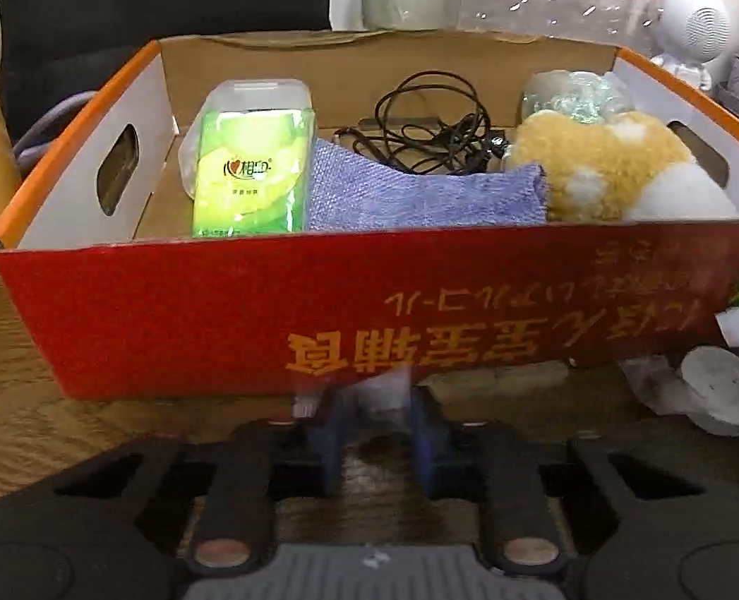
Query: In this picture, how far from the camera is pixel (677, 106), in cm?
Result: 27.3 centimetres
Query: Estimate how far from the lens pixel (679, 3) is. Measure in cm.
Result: 36.0 centimetres
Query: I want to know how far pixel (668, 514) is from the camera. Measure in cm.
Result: 6.3 centimetres
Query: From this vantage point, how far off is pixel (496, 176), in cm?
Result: 22.5 centimetres
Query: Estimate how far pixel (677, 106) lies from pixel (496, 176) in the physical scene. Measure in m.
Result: 0.158 metres
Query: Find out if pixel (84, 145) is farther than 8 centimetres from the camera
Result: yes
